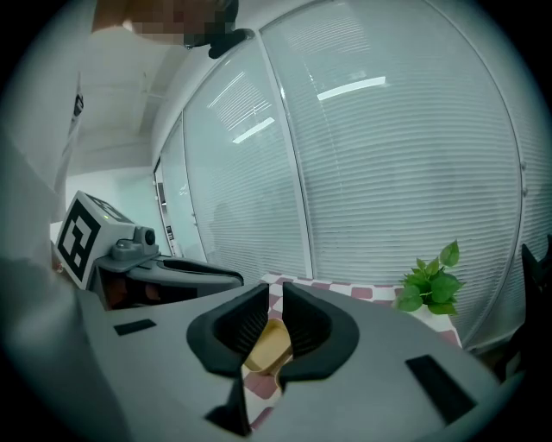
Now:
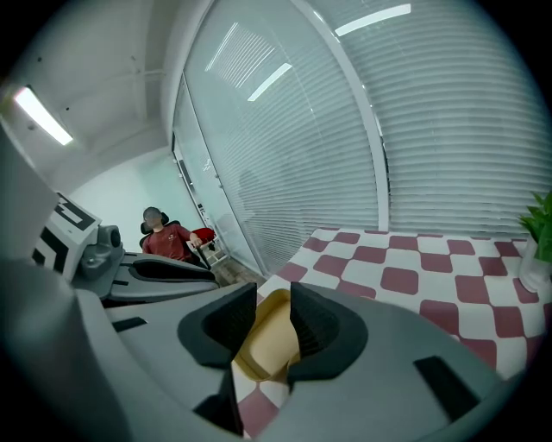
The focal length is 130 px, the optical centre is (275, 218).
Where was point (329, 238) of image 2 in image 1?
[273, 280]
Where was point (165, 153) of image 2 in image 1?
[146, 172]
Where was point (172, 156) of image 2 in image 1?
[153, 178]
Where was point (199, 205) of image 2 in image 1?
[169, 230]
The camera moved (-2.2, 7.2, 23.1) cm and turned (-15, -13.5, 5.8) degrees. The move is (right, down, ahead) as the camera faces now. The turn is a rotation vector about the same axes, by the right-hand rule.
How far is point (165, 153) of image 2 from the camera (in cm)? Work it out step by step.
Same point in image 1: (146, 172)
Lens distortion: too large to triangulate
Depth ≈ 209.1 cm
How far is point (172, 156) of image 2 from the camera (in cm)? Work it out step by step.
Same point in image 1: (153, 178)
Lens distortion: too large to triangulate
Depth ≈ 219.3 cm
